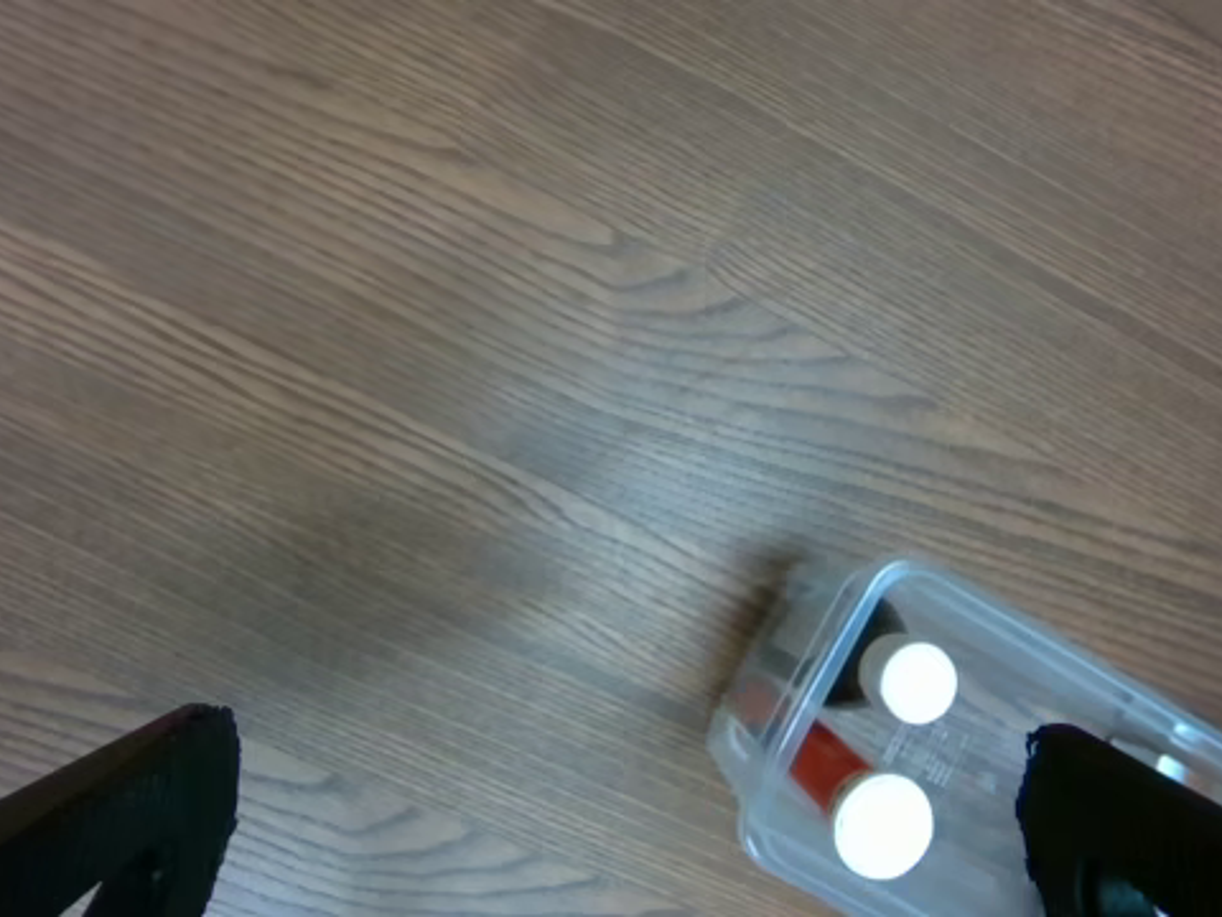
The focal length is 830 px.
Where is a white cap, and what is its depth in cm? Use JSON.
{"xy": [882, 813], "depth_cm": 27.2}
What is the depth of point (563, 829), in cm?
39.1
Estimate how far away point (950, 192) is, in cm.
42.8
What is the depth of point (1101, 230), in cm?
44.3
